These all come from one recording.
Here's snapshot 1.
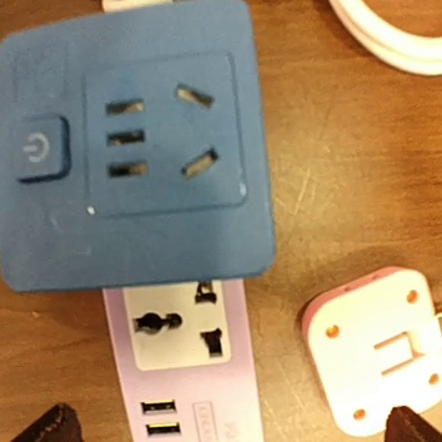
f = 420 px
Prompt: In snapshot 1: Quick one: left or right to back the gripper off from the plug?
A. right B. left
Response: B

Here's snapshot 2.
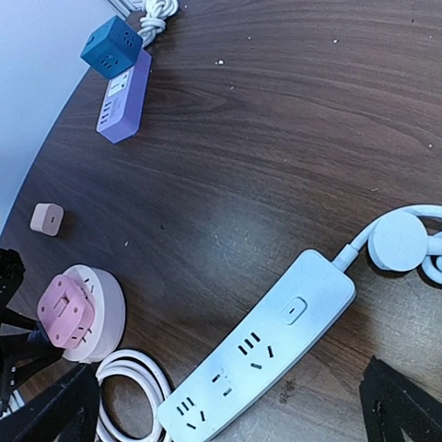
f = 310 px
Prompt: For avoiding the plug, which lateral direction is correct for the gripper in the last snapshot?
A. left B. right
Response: B

